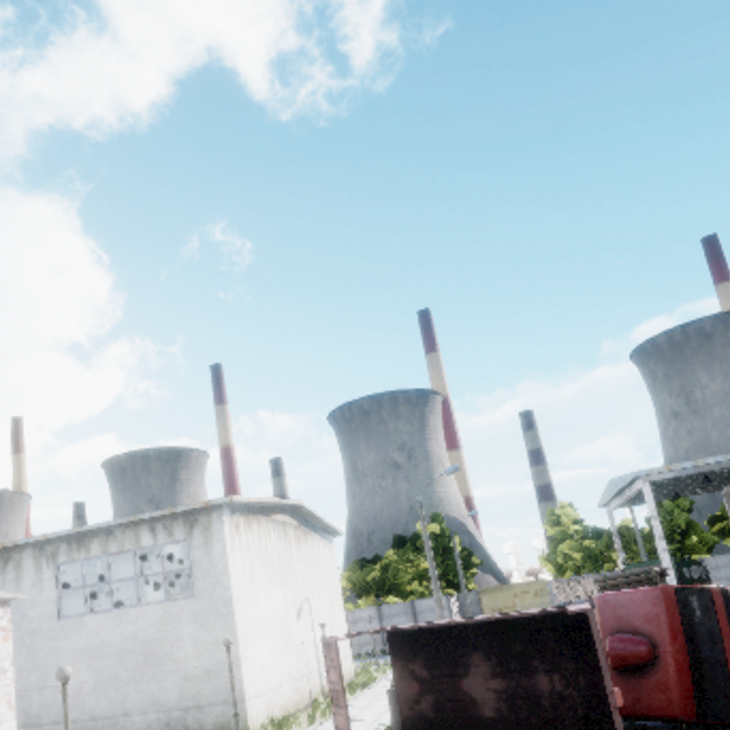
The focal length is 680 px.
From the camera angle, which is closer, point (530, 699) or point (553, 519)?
point (530, 699)

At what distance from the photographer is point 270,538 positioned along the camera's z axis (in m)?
27.6

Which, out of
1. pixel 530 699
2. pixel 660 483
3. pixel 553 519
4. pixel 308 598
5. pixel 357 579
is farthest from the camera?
pixel 553 519

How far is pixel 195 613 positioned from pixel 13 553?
8.08 meters

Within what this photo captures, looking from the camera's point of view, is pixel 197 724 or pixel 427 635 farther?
pixel 197 724

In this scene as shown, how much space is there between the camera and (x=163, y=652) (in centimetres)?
2201

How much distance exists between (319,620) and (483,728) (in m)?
17.6

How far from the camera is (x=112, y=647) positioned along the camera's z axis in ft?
73.4

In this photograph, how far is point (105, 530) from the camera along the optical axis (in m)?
23.8

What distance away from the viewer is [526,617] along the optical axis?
15147mm

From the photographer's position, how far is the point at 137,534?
23.5m

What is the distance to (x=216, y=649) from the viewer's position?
21.7 meters

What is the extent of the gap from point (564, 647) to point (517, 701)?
1738 mm

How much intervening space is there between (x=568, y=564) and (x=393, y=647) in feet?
180

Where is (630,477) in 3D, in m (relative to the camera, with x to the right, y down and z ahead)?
(13.04, 5.96, 35.75)

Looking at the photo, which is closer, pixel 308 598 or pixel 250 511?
pixel 250 511

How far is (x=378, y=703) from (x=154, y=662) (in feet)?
30.5

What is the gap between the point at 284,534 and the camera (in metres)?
29.7

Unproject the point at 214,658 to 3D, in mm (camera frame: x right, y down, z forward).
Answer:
(-5157, 10041, 21623)

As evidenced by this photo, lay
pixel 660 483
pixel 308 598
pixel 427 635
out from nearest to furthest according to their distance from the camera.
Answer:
1. pixel 427 635
2. pixel 308 598
3. pixel 660 483

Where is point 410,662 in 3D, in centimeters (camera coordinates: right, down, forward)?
(110, 767, 1682)

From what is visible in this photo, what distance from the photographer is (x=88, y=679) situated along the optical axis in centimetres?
2217

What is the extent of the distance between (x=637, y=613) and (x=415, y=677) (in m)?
5.42
